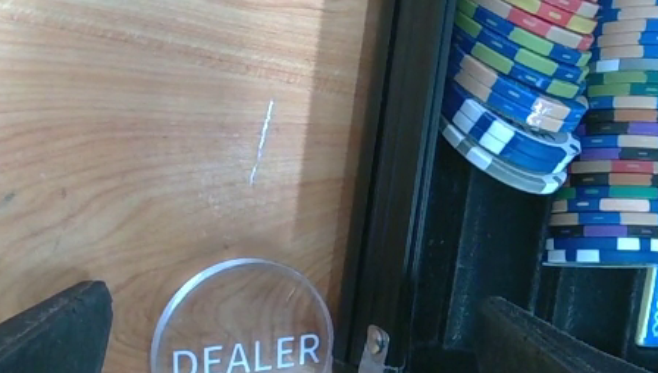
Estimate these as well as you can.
Operator: Assess if the point at x=454, y=107 is at a larger distance from the camera than the point at x=644, y=320.
Options: Yes | No
Robot: No
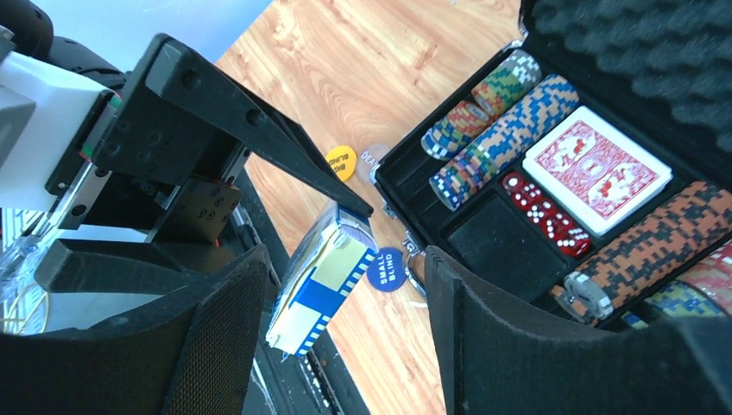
Operator: Assess if the point at x=672, y=52 is at a larger distance from the camera than the point at x=22, y=129.
Options: Yes | No
Robot: Yes
